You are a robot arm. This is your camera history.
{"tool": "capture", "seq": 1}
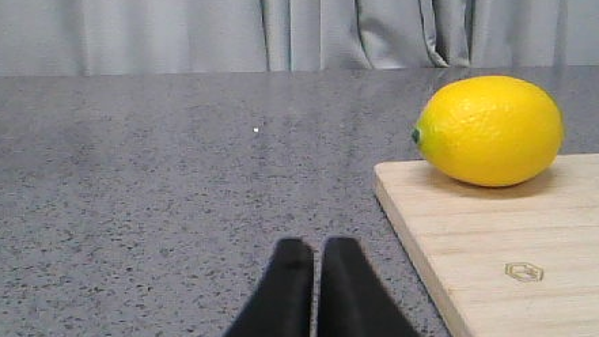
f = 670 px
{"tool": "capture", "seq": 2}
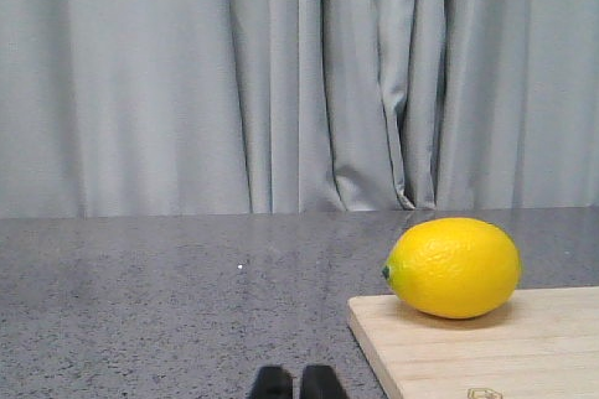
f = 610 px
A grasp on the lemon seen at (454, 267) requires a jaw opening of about 3.4 inches.
